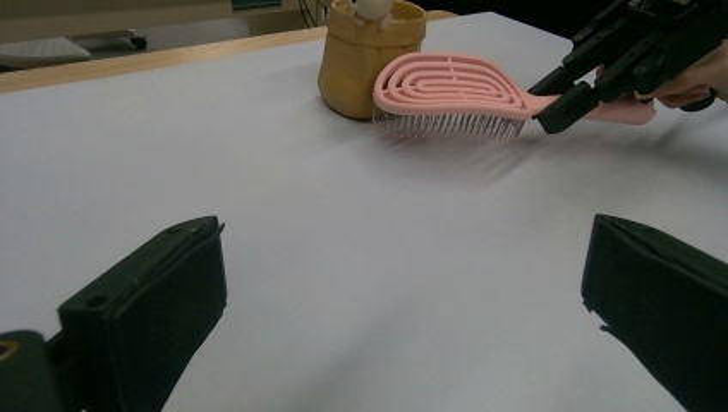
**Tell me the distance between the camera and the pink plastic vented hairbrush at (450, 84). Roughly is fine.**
About 27cm from the camera.

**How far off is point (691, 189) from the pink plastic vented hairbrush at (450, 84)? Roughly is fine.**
Around 21cm, point to point.

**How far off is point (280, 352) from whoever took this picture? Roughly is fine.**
Approximately 16cm.

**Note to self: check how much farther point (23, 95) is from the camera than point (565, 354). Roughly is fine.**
Looks like 12cm.

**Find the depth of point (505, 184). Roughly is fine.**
Roughly 27cm.

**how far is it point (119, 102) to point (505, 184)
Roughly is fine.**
Close to 30cm.

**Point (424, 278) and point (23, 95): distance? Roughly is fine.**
The distance is about 33cm.

